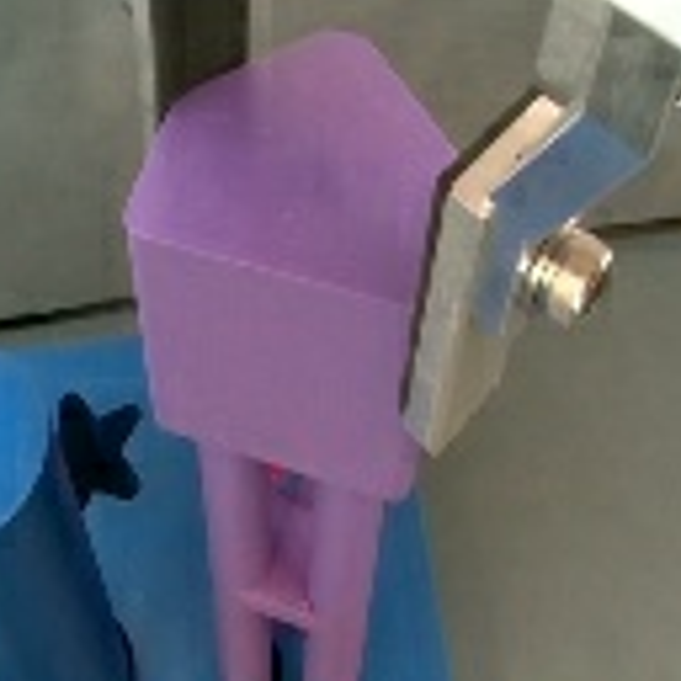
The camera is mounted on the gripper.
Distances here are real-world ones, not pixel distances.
the spot at (433, 667)–the spot at (609, 667) distance: 9.1 centimeters.
the spot at (433, 667) or the spot at (380, 449) farther away: The spot at (433, 667).
extra depth of the spot at (135, 146) over the spot at (2, 513): 21.7 centimeters.
range to the spot at (524, 625): 32.0 centimeters.
the spot at (609, 667) distance from viewpoint: 31.3 centimeters.
depth to the spot at (662, 273): 41.2 centimeters.
